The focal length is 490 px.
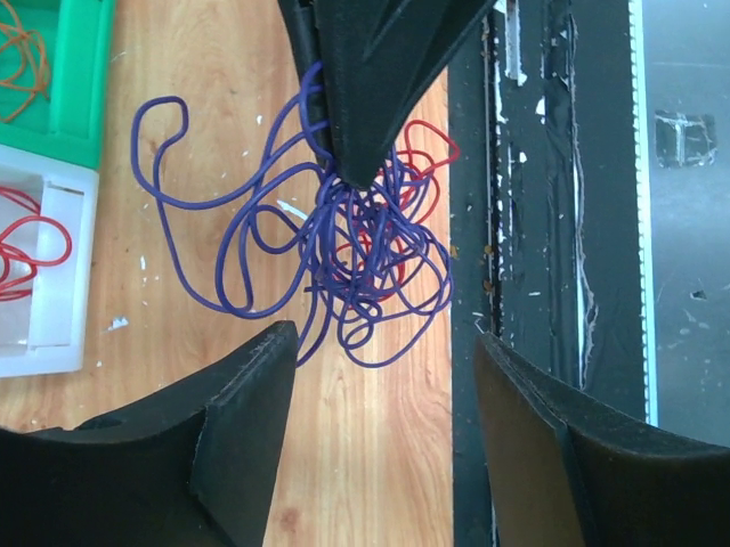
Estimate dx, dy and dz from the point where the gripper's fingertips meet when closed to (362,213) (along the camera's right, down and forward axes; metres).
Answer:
(-0.007, -0.038, 0.004)

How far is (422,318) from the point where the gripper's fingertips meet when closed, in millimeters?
211

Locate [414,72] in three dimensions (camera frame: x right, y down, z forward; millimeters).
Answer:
(14, -58, 141)

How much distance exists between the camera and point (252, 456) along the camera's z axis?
0.104 m

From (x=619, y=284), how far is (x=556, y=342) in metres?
0.070

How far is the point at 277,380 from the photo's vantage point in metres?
0.125

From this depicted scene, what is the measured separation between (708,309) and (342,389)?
0.301m

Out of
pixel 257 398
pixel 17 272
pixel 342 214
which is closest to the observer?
pixel 257 398

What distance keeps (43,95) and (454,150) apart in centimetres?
27.9

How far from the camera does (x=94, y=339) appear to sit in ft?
1.064

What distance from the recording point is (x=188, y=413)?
0.081 metres

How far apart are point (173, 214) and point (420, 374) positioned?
203 mm

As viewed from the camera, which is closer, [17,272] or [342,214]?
[342,214]

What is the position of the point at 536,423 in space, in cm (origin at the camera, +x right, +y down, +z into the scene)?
(3.0, 2.6, 8.3)

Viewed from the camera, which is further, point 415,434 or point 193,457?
point 415,434

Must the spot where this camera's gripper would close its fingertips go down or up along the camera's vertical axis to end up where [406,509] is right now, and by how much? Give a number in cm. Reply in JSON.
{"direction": "down", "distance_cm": 14.7}

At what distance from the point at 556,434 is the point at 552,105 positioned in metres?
0.364

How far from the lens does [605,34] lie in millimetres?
388

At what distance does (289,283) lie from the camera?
0.344 metres

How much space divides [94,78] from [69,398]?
20.0cm

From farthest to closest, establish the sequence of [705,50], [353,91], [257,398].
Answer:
[705,50] > [353,91] > [257,398]

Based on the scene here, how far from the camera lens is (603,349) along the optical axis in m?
0.370

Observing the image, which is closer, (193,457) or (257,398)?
(193,457)

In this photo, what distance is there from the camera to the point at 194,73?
34.5 cm

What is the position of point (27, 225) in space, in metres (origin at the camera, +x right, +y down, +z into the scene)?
(-0.215, -0.031, 0.321)

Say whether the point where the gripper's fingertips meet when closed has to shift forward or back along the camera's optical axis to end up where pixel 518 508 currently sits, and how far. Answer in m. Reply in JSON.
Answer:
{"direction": "back", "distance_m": 0.055}

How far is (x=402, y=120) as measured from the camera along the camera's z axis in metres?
0.144
